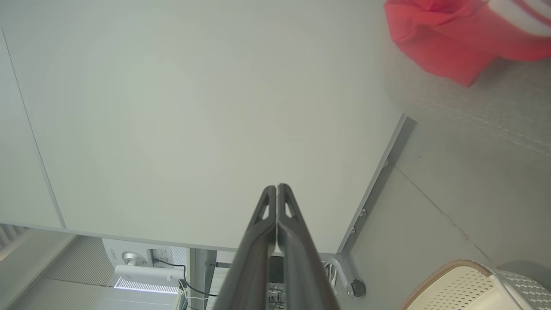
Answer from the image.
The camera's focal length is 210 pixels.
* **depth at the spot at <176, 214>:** 83.0 centimeters
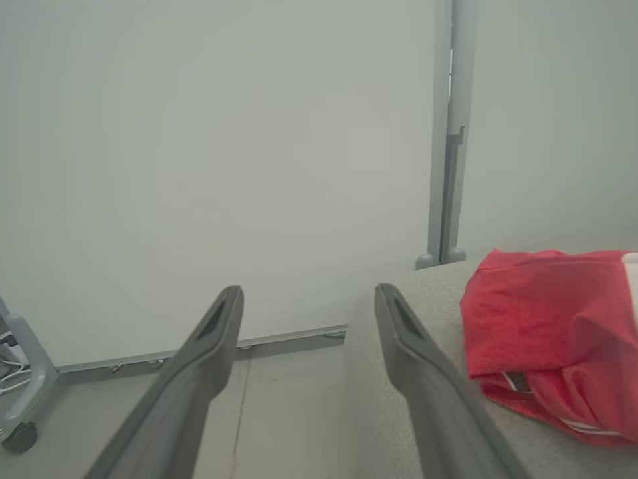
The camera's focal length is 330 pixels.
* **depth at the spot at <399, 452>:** 26.4 centimeters
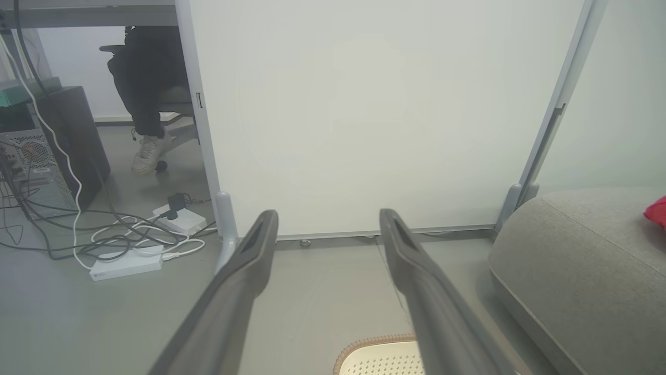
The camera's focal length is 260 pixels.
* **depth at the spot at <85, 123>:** 118.8 centimeters
